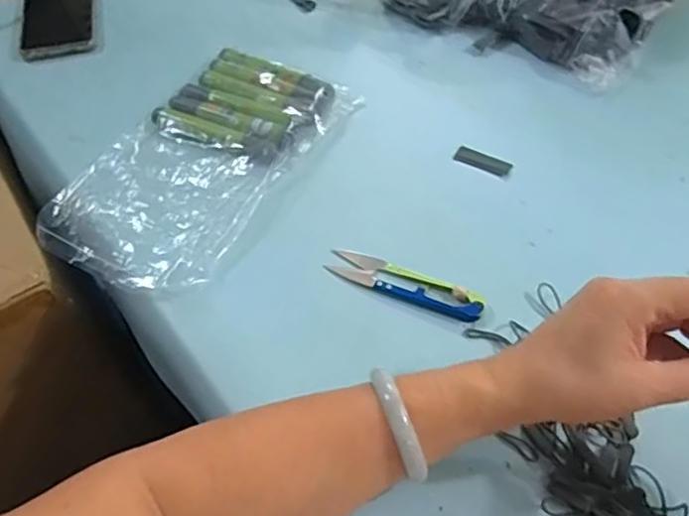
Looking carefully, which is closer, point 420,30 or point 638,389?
point 638,389

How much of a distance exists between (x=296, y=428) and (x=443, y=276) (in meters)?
0.183

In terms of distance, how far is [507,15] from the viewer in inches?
23.57

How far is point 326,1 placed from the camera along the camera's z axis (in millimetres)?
667

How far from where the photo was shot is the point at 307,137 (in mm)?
522

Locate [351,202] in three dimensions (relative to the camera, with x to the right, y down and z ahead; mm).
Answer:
(6, -46, 488)

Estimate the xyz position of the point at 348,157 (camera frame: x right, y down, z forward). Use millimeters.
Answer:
(4, -89, 520)

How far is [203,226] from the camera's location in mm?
466

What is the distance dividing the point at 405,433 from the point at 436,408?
0.070 feet

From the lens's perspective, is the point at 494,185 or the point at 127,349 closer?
the point at 494,185

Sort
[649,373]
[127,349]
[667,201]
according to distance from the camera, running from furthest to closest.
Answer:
[127,349] > [667,201] > [649,373]

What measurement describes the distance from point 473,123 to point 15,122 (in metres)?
0.451

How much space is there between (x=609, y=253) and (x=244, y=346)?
28.3 cm

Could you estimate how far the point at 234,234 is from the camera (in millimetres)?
463

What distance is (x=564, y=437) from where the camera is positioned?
36.3 centimetres

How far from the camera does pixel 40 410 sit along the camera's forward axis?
0.548 meters

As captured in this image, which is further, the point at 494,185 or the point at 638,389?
the point at 494,185

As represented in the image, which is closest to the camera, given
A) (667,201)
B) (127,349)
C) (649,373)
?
(649,373)

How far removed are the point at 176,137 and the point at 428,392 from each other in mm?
333

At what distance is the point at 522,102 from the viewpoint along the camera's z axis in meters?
0.556

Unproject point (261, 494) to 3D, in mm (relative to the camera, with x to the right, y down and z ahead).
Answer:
(-42, 121, 301)

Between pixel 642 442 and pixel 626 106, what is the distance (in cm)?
32.1

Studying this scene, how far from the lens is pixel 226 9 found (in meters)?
0.655
